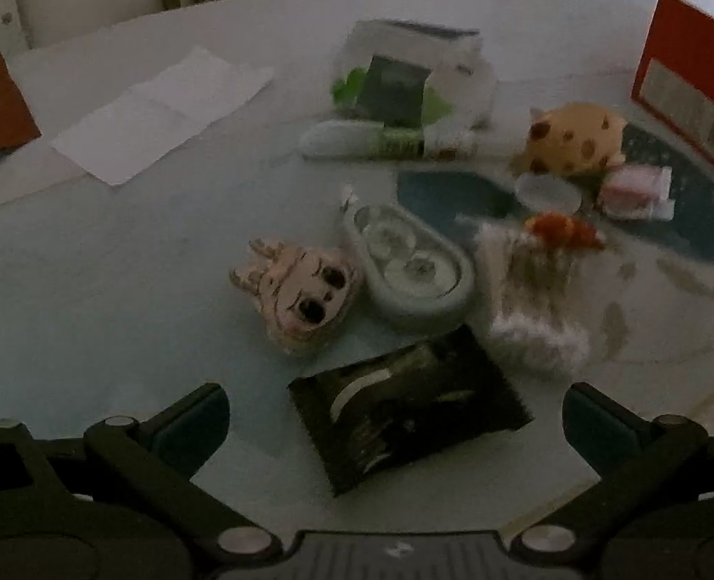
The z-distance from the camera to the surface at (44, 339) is 0.23 metres.
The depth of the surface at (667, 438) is 0.08 metres.
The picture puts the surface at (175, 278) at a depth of 0.26 metres.
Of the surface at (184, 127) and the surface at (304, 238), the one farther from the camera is the surface at (184, 127).
